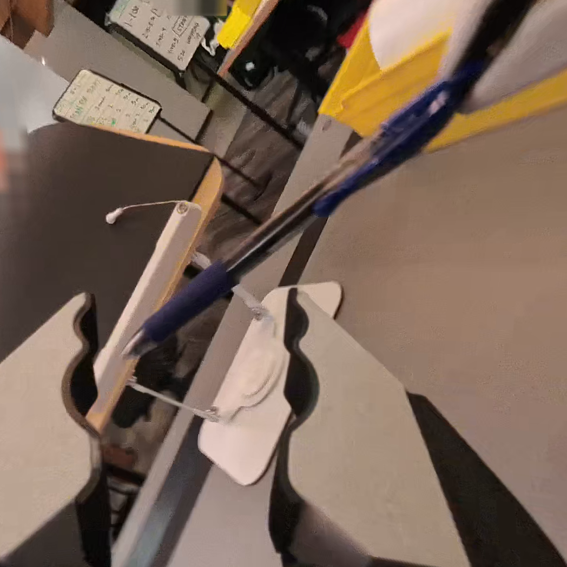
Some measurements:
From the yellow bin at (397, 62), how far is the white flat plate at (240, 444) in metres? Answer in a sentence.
It's about 0.361 m.
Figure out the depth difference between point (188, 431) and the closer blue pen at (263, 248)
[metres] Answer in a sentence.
I'd say 0.432 m.
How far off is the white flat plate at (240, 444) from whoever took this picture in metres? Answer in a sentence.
The white flat plate at (240, 444) sits about 0.443 m away.
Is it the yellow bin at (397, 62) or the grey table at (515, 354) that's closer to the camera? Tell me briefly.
Closer: the grey table
